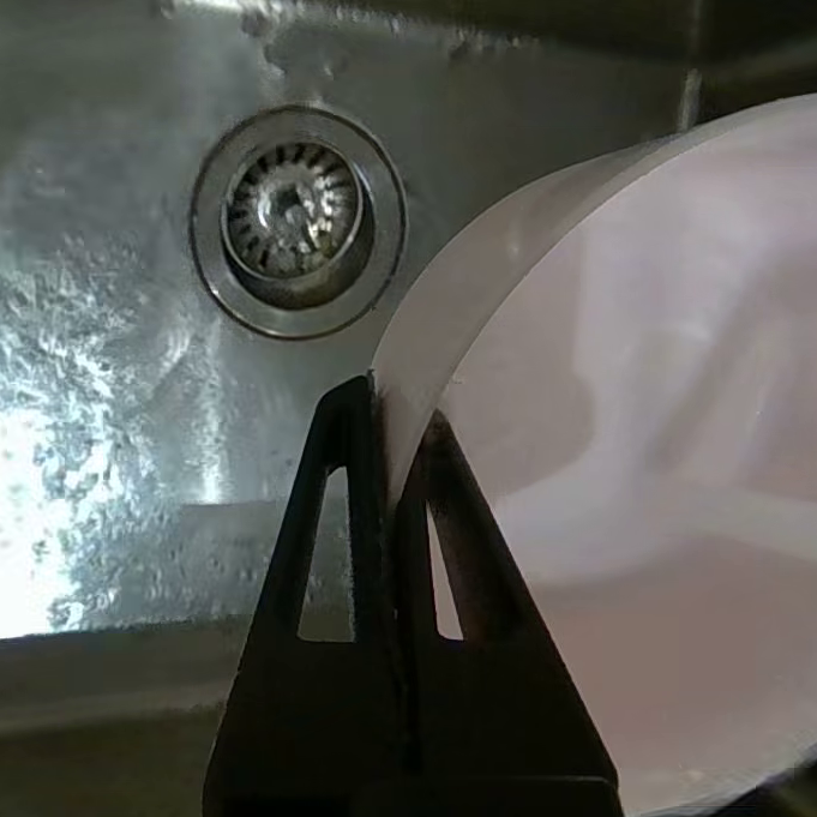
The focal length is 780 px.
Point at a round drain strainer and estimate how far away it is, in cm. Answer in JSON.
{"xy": [298, 196], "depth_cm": 40.6}
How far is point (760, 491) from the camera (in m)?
0.176
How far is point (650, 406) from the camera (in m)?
0.177
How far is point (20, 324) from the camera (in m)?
0.383
